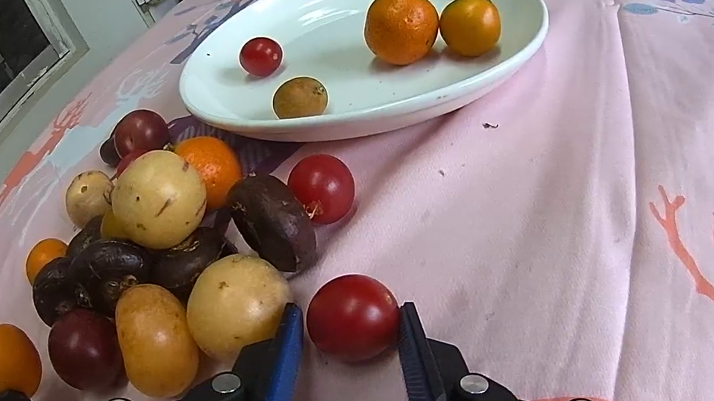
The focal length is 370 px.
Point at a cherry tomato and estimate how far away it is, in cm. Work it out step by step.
Position in the image: (353, 314)
Opposite edges: (316, 345), (390, 292)
Size in pixels = sqrt((390 - 316)**2 + (345 - 292)**2) = 91 px
Real size ~ 2.9 cm
Depth = focal length * real size / size in pixels = 370 * 2.9 / 91 = 11.8 cm
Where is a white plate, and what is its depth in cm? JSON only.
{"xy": [316, 18], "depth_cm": 29.6}
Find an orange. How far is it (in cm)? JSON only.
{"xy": [400, 20], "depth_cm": 18.3}
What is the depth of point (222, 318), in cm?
11.0
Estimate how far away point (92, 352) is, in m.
0.12
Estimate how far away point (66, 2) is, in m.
0.86
